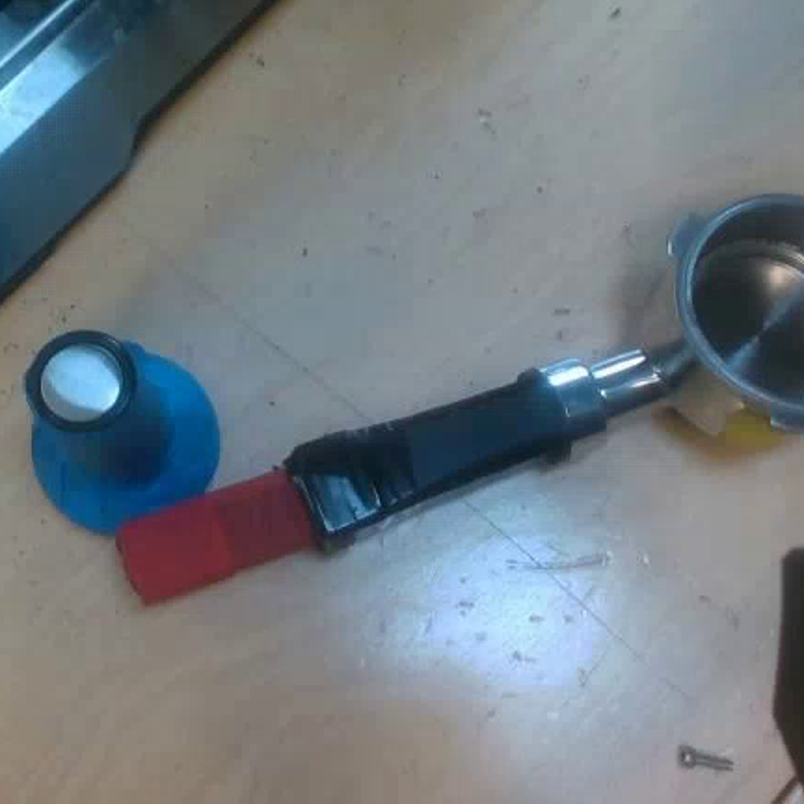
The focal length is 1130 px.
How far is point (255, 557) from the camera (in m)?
0.28
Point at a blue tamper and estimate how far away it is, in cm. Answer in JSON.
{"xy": [118, 423], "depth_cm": 24.8}
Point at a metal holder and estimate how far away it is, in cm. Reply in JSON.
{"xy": [782, 308], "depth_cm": 30.0}
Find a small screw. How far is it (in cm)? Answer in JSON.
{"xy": [704, 758], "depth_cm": 29.0}
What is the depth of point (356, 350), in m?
0.32
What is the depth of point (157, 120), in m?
0.34
